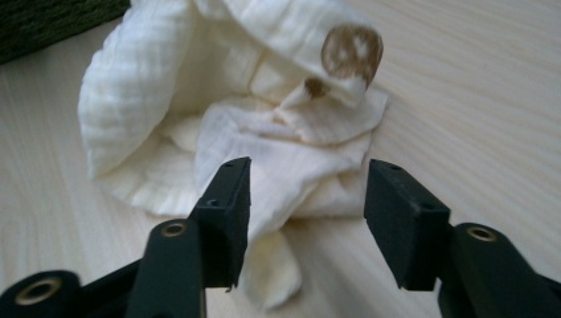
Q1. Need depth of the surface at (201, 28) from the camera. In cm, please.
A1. 16.4

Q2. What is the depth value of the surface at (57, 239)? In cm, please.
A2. 16.5

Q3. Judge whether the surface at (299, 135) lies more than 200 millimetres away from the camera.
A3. No

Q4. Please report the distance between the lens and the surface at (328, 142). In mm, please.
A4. 166

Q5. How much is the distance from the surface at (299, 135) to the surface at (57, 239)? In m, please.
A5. 0.152

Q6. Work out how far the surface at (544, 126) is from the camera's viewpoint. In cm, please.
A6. 17.1

